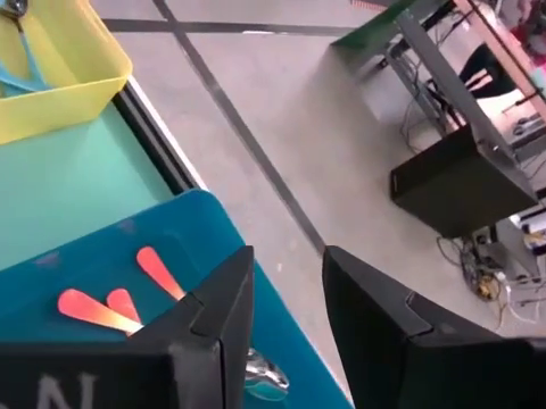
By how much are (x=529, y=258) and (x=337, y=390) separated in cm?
319.6

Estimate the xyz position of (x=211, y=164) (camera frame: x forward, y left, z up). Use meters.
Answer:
(1.532, 0.259, 0.169)

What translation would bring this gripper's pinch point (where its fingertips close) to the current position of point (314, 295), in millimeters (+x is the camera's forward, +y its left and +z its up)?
(1453, -166, -366)

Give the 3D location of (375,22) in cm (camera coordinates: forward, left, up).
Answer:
(256.1, -71.3, 126.9)

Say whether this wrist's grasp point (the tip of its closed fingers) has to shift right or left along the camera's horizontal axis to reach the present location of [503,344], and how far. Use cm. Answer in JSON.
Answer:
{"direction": "right", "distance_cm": 2.0}

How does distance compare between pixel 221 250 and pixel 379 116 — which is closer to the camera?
pixel 221 250

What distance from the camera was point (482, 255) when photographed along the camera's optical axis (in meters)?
2.62

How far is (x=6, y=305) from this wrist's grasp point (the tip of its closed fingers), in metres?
0.22

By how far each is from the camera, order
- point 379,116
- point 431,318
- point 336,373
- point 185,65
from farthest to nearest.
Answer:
point 379,116 > point 185,65 > point 336,373 > point 431,318

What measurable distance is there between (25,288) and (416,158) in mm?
2297

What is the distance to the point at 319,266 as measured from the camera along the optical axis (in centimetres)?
165.6

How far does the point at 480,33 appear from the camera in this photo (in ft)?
7.32

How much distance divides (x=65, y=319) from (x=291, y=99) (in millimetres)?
2001

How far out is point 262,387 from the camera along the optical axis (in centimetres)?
30.0

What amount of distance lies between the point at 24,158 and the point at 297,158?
5.460 ft

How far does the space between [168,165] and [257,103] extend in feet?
5.35

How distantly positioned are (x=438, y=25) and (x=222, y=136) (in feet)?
7.15

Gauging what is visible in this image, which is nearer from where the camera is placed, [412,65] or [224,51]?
[224,51]

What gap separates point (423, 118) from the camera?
308.6cm

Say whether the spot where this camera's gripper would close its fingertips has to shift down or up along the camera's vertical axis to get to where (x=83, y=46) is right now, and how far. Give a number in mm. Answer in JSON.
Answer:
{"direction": "up", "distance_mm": 164}

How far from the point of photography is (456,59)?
3.12 metres

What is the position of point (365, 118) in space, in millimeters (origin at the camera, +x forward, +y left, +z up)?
(2542, -632, 589)

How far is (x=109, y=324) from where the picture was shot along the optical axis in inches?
10.60

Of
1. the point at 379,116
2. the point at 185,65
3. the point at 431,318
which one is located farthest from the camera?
the point at 379,116

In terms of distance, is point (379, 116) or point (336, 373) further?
point (379, 116)

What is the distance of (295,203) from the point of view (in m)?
1.74

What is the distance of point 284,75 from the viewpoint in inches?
86.07
